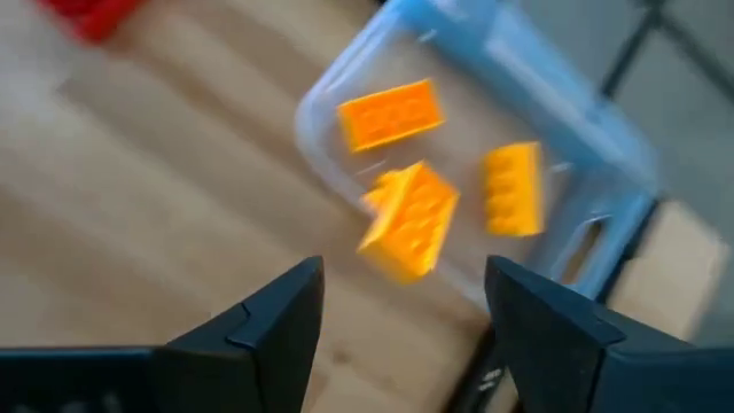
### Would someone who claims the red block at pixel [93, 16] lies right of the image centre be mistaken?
yes

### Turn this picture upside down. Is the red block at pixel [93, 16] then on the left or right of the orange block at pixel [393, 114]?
right

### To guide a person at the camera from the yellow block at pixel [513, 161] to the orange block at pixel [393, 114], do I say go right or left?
left

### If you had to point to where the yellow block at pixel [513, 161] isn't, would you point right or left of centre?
left

